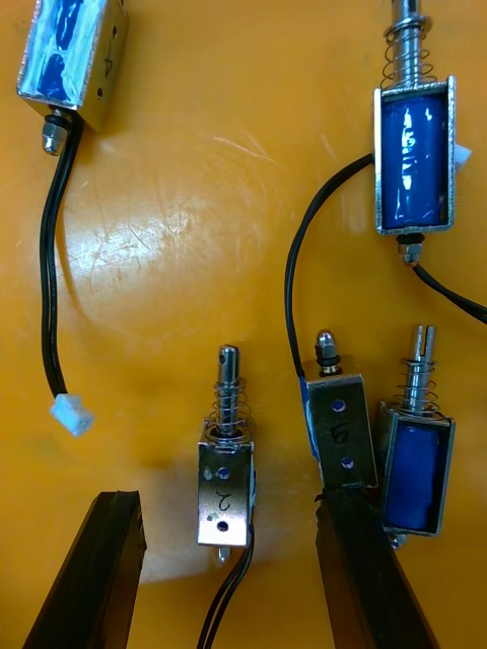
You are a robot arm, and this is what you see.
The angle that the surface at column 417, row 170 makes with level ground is 14 degrees.
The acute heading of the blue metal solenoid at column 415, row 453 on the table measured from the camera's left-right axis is 86 degrees.
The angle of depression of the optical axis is 79 degrees.
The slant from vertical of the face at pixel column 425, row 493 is 84 degrees.
